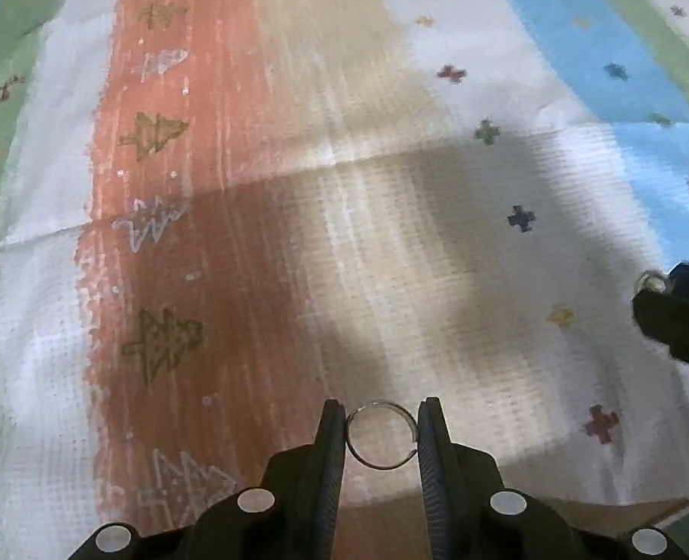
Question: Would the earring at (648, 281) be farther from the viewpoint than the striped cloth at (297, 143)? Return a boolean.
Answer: False

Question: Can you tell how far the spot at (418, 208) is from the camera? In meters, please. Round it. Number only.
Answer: 0.23

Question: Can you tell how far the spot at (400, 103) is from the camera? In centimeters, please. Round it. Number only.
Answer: 26

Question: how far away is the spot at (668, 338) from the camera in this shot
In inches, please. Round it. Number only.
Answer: 5

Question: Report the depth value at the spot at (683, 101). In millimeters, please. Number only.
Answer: 282

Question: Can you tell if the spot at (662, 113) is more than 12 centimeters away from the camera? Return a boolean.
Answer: True

